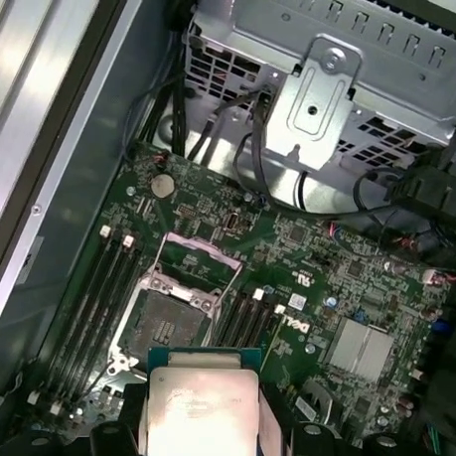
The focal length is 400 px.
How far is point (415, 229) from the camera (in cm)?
33.2
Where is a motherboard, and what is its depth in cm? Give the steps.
Location: (188, 262)
Edges: (73, 274), (411, 408)
Span in pixels = √((411 − 73)² + (408 − 274)²) = 364 px
Actual span ≈ 30.6 cm
Depth = focal length × actual span ÷ span in pixels = 400 × 30.6 ÷ 364 = 33.6 cm
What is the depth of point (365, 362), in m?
0.327
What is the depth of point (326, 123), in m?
0.261
